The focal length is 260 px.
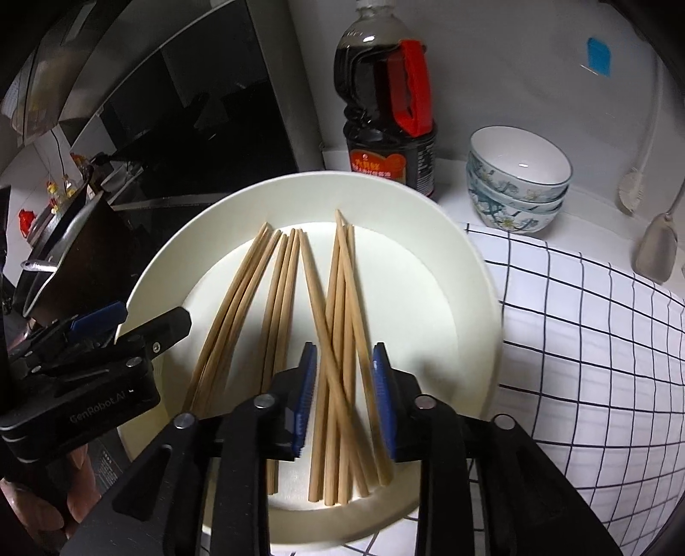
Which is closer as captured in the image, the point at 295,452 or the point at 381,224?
the point at 295,452

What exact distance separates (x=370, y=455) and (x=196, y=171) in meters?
0.470

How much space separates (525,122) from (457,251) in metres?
0.235

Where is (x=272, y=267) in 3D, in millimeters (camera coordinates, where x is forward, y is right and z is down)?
(251, -71, -24)

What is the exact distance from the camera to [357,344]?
184 millimetres

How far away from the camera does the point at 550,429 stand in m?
0.143

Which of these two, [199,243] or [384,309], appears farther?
[199,243]

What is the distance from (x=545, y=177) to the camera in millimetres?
182

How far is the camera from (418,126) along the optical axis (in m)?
0.203

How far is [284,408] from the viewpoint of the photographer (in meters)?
0.075

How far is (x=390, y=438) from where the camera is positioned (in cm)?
7.0

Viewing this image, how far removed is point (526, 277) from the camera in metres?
0.215

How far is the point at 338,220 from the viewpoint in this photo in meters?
0.253

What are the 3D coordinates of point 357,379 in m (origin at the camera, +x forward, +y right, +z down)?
(0.175, 0.009, 0.061)

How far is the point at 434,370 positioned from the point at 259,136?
326 mm

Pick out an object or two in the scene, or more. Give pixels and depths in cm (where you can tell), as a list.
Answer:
- white plate (450, 274): 18.9 cm
- dark sauce bottle (385, 120): 21.4 cm
- checked cloth (600, 342)

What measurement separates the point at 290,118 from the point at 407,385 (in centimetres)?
31.5

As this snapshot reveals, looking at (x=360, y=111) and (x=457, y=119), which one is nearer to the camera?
(x=360, y=111)
